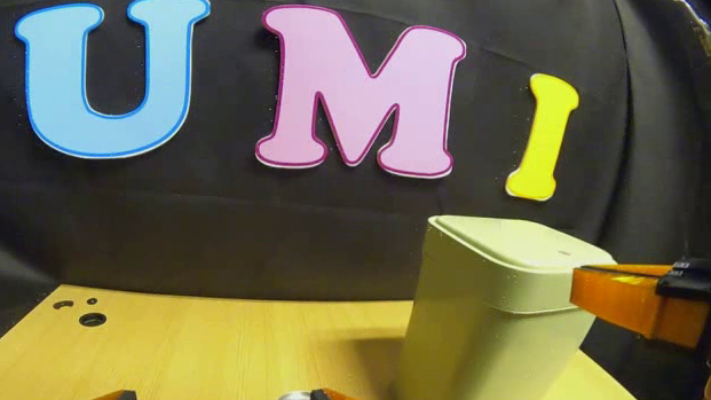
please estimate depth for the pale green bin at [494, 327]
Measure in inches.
~13 inches
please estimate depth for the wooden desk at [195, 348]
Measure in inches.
~20 inches
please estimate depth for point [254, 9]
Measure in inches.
~20 inches
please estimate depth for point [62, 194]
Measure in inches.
~19 inches
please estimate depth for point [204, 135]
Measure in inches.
~21 inches
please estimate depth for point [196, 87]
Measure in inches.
~20 inches
